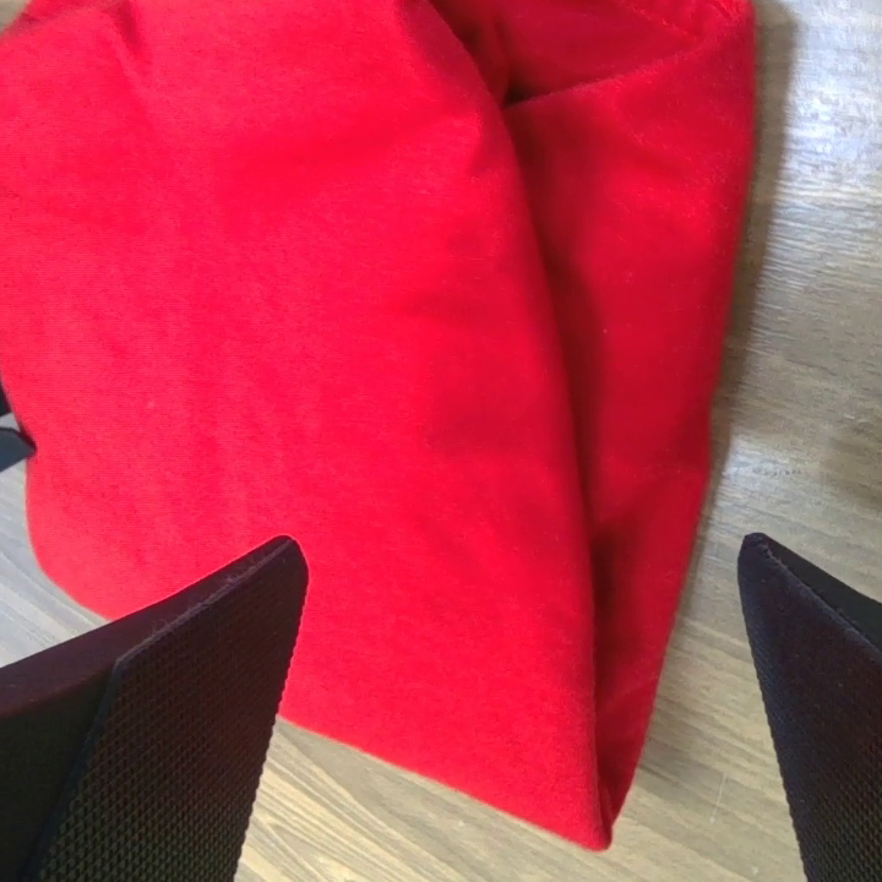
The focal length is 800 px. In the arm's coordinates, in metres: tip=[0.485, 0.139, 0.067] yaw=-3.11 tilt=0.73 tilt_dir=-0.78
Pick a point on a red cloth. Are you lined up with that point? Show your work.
Red cloth: at (335, 228)
Going straight down, the gripper lands at: (601, 493)
Error right in the picture: about -0.058 m
Error up in the picture: about 0.056 m
Picture right, in the arm's axes = (cos(yaw), sin(yaw)) = (cos(-3.11), sin(-3.11)) = (-1.000, -0.032)
Picture up, in the arm's axes = (-sin(yaw), cos(yaw)) = (0.032, -1.000)
Move = error right * picture right + error up * picture up = -0.058 * (-1.000, -0.032) + 0.056 * (0.032, -1.000) = (0.060, -0.054) m
Goal = tip + move = (0.485, 0.139) + (0.060, -0.054) = (0.545, 0.085) m
Length of the move = sqrt(0.060^2 + (-0.054)^2) = 0.081 m
Lined up (within 0.02 m)? 0.081 >= 0.02, so no
